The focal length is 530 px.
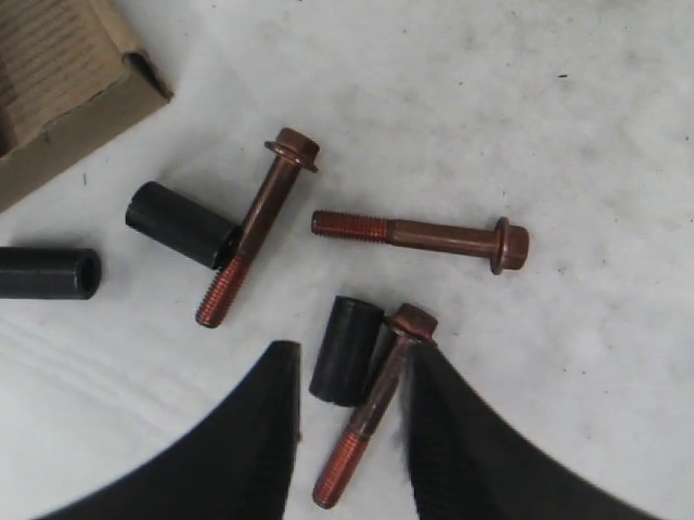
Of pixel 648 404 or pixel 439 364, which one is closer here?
pixel 439 364

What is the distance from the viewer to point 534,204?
19.6 cm

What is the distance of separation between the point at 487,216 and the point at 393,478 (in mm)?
100

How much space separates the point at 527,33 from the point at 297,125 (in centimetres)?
9.1

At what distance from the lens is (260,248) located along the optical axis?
195 millimetres

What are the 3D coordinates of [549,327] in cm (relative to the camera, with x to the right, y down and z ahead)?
(7.3, 3.3, 19.5)

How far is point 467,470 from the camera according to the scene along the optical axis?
0.070 metres

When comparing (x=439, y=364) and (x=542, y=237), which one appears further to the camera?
(x=542, y=237)

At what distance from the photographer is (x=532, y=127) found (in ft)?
0.646

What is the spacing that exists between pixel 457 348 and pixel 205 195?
10.7 centimetres

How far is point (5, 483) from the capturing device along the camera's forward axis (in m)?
0.192

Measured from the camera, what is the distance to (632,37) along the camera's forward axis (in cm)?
19.8

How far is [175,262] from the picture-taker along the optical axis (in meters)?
0.195

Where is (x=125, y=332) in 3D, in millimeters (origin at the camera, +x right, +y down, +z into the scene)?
(-80, 34, 194)

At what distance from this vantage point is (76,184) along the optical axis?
7.71 inches

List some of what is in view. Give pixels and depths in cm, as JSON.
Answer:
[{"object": "copper bolt", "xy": [374, 416], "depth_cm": 18.5}, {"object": "black sleeve", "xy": [348, 352], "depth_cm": 18.1}]

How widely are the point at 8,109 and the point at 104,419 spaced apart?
0.117m
